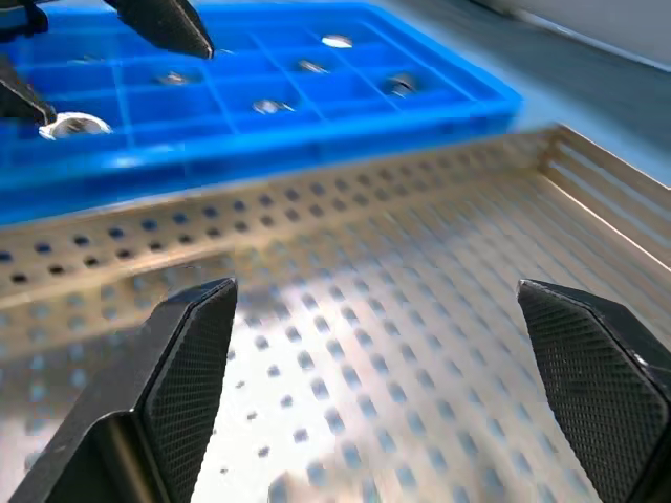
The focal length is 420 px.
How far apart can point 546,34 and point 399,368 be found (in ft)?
2.079

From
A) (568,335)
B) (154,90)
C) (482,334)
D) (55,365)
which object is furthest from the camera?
(154,90)

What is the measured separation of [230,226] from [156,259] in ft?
0.126

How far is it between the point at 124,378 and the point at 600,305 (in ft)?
0.278

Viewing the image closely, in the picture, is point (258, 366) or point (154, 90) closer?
point (258, 366)

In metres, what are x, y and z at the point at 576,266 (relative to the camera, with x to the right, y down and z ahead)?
(0.144, 0.007, 0.240)

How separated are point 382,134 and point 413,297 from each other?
89 mm

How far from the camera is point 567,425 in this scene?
0.265 feet

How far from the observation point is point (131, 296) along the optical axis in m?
0.188

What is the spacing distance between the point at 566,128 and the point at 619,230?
0.254ft

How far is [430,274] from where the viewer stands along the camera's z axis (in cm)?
22.4

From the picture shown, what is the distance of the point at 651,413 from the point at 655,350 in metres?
0.011

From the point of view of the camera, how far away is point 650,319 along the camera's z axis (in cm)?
21.5

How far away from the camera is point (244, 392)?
16.5cm

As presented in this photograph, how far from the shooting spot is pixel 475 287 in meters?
0.220

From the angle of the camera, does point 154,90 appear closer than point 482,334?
No

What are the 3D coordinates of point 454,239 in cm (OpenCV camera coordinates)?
(7.4, -0.9, 24.6)

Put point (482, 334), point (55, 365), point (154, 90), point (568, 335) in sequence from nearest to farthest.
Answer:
point (568, 335) → point (55, 365) → point (482, 334) → point (154, 90)

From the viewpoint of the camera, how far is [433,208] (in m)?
0.263

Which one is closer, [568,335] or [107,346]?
[568,335]

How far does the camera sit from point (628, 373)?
65 millimetres

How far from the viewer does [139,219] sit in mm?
181

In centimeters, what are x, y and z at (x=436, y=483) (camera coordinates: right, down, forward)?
(3.8, 8.4, 14.8)
